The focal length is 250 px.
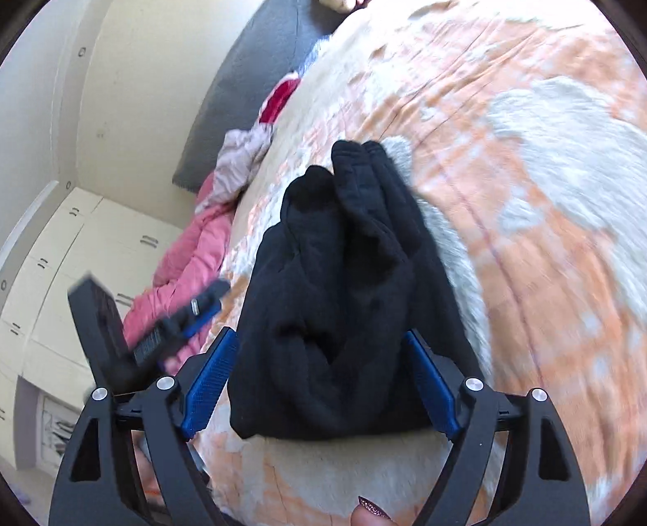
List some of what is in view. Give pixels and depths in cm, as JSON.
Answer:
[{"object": "pink quilt", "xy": [198, 251], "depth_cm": 94.5}]

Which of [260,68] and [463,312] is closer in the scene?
[463,312]

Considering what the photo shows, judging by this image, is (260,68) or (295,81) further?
(260,68)

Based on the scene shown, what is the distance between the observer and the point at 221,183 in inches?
44.52

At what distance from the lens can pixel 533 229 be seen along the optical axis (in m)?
0.101

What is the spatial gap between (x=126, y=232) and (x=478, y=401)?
3.198 metres

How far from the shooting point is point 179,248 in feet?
3.613

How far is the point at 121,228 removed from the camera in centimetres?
221.6

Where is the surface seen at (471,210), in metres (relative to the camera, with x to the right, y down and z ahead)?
(0.099, -0.035, 0.145)

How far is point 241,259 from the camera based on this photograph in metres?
0.619

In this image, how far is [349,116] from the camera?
396mm

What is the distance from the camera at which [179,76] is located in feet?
4.931

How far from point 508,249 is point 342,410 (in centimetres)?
12.9

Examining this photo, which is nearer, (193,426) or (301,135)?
(193,426)

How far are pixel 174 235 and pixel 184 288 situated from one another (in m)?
2.353

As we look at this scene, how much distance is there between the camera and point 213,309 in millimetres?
181

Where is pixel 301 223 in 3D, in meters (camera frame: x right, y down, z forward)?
(-0.016, -0.029, 0.186)

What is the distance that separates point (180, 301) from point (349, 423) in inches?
32.18
